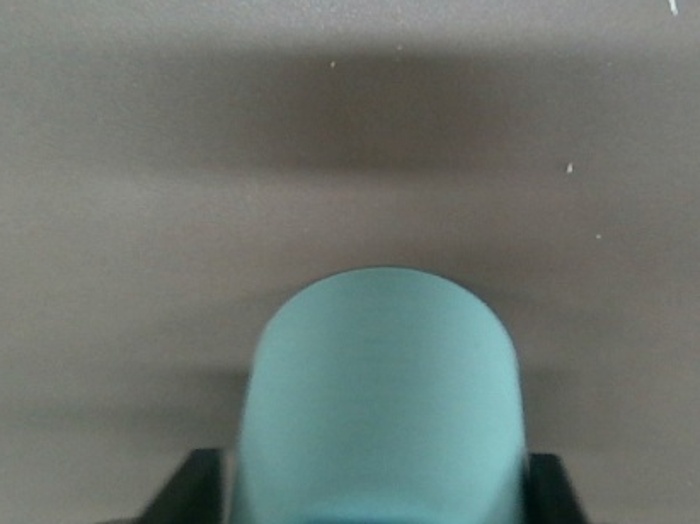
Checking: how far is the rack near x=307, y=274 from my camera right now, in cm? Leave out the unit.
no rack visible

Check: the pale mint green tapered cup near x=377, y=451 nearer than 5 centimetres to camera? Write 1 for yes and 0 for no.
0

